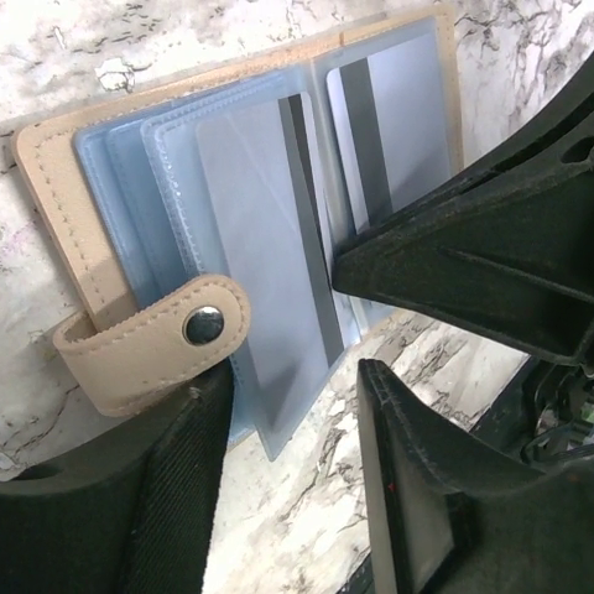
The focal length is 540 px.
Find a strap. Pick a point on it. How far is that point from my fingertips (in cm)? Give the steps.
Where the fingertips would meet: pixel (294, 370), depth ≈ 14.9 cm
Strap: pixel (131, 361), depth ≈ 11.8 cm
Forward = object depth - fingertip depth = 11.8 - 14.9 = -3.1 cm
Right of the fingertips ≈ -3.4 cm
Down from the fingertips ≈ -0.6 cm
Straight-line distance = √(forward² + right² + down²) = √((-3.1)² + (-3.4)² + (-0.6)²) = 4.6 cm
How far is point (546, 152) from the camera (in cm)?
14.9
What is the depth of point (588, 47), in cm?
30.1
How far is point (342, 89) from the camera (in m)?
0.164
